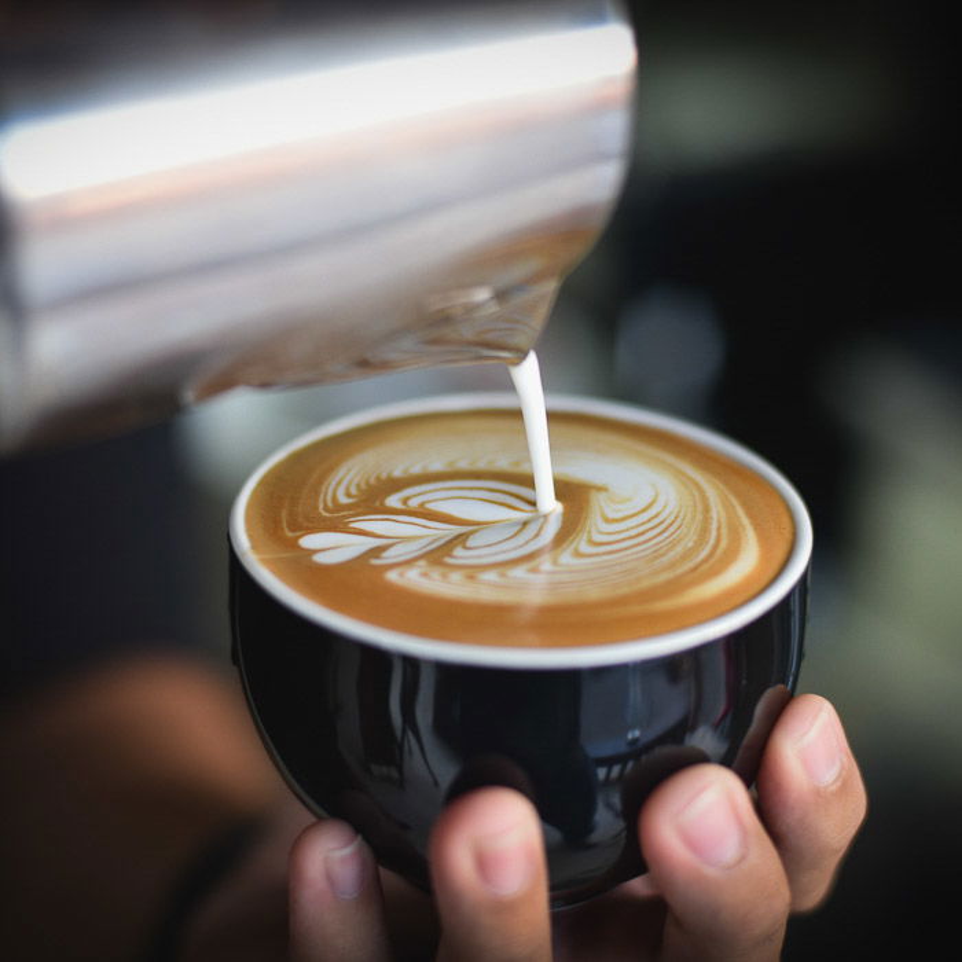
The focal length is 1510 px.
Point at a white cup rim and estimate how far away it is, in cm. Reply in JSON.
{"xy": [510, 652], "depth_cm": 24.3}
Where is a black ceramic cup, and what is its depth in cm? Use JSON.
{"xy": [511, 701], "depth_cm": 24.5}
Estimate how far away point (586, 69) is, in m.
0.213
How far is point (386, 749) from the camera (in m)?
0.253
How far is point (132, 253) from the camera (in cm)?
19.2
